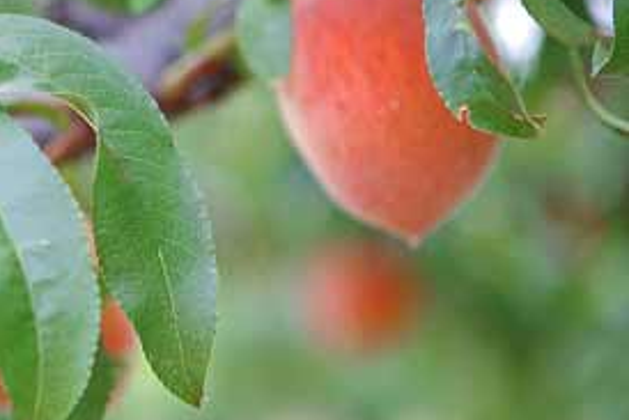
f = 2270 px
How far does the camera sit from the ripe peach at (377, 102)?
roughly 62.1 cm
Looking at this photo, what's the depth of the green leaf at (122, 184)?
roughly 51.6 cm
